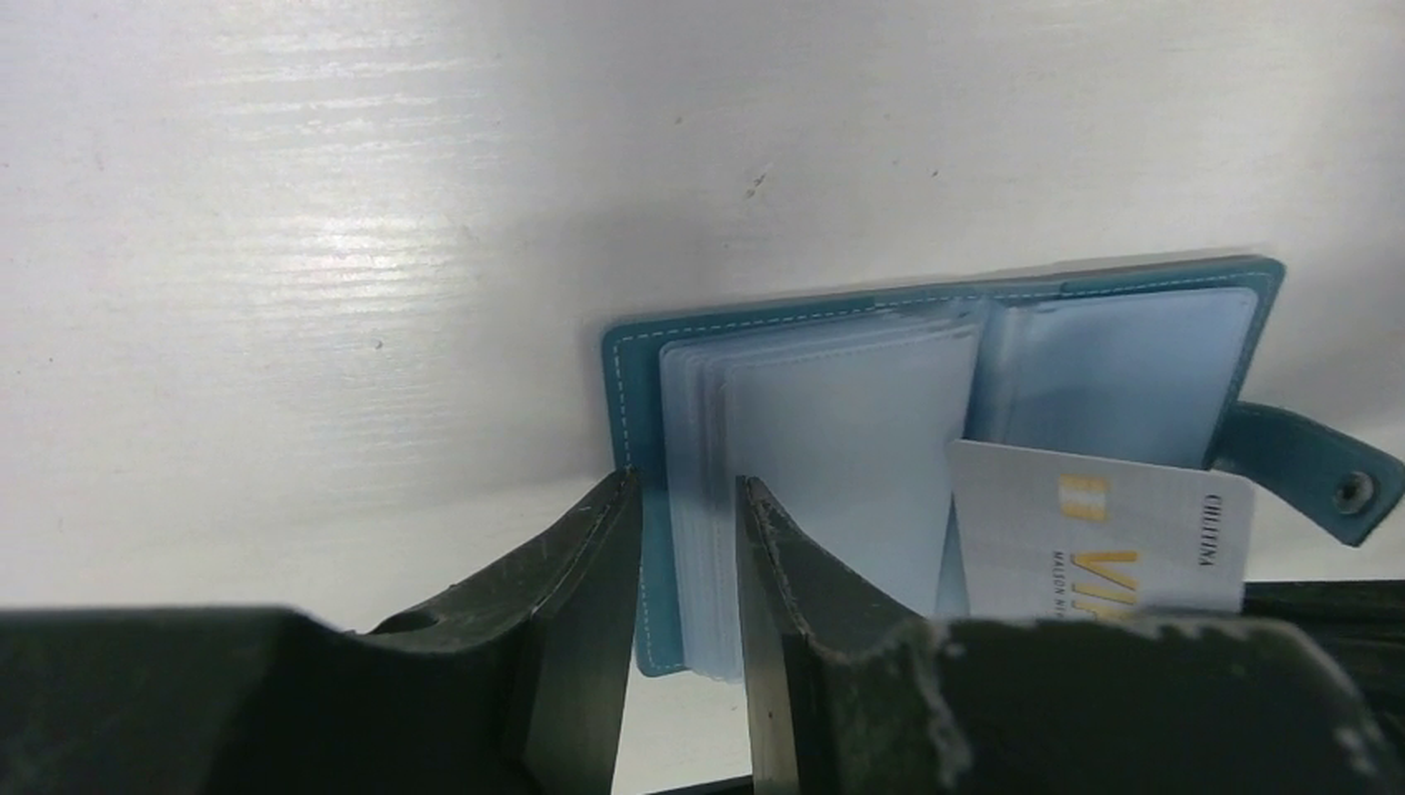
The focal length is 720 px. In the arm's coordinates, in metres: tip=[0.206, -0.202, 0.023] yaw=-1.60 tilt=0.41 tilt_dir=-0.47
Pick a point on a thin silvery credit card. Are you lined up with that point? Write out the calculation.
Thin silvery credit card: pixel (1099, 537)
Going straight down, the gripper lands at: (684, 464)
Gap right in the picture: about 0.083 m
Gap up in the picture: about -0.010 m
Picture right, in the arm's axes = (cos(yaw), sin(yaw)) = (cos(-1.60), sin(-1.60)) = (-0.029, -1.000)
Picture up, in the arm's axes = (-sin(yaw), cos(yaw)) = (1.000, -0.029)
Move = gap right * picture right + gap up * picture up = 0.083 * (-0.029, -1.000) + (-0.010) * (1.000, -0.029) = (-0.012, -0.083) m
Goal = tip + move = (0.206, -0.202) + (-0.012, -0.083) = (0.194, -0.285) m
Distance to move = sqrt((-0.012)^2 + (-0.083)^2) = 0.084 m
Lined up (within 0.02 m)? 0.084 >= 0.02, so no
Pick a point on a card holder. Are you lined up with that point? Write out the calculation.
Card holder: pixel (1104, 338)
Going straight down, the gripper lands at: (684, 464)
Gap right in the picture: about 0.093 m
Gap up in the picture: about 0.023 m
Picture right, in the arm's axes = (cos(yaw), sin(yaw)) = (cos(-1.60), sin(-1.60)) = (-0.029, -1.000)
Picture up, in the arm's axes = (-sin(yaw), cos(yaw)) = (1.000, -0.029)
Move = gap right * picture right + gap up * picture up = 0.093 * (-0.029, -1.000) + 0.023 * (1.000, -0.029) = (0.020, -0.094) m
Goal = tip + move = (0.206, -0.202) + (0.020, -0.094) = (0.226, -0.296) m
Distance to move = sqrt(0.020^2 + (-0.094)^2) = 0.096 m
Lined up (within 0.02 m)? 0.096 >= 0.02, so no
